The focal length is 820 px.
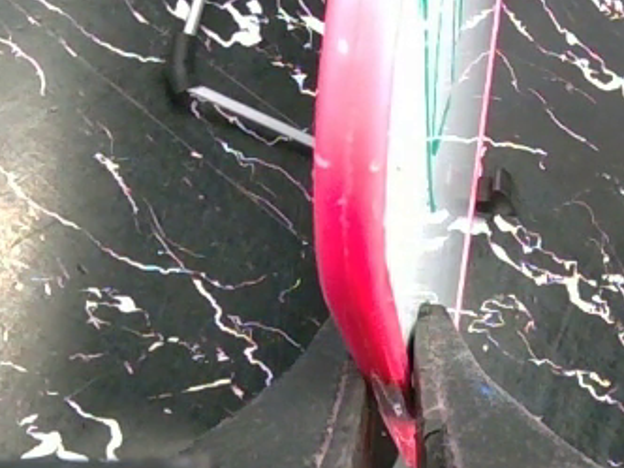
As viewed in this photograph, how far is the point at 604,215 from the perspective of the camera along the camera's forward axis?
1.416 feet

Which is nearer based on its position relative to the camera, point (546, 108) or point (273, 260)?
point (273, 260)

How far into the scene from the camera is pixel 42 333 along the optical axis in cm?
30.2

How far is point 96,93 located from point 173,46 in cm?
3.9

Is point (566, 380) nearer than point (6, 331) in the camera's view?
No

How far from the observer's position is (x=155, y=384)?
314 millimetres

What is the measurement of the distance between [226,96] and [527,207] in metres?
0.17

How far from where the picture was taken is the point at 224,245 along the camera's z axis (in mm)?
339

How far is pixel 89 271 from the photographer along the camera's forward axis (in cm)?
31.4

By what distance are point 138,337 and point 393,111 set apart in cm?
24.2

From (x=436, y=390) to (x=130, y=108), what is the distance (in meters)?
0.26

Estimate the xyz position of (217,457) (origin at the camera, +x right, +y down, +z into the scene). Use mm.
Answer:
(-8, 21, 77)

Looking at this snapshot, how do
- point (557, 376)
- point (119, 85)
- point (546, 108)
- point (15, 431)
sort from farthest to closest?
point (546, 108) → point (557, 376) → point (119, 85) → point (15, 431)

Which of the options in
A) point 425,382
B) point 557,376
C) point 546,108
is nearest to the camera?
point 425,382

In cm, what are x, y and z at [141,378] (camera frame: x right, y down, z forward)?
(-6.2, 5.4, 31.3)

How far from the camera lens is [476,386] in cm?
9.8

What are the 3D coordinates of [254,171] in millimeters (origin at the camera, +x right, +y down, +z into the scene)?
(-23, -27, 351)

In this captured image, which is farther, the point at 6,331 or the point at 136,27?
the point at 136,27

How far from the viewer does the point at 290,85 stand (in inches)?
14.48

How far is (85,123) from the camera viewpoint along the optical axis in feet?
1.07

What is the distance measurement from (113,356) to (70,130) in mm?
88

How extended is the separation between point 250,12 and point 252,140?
61 millimetres

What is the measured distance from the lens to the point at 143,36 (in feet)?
1.13
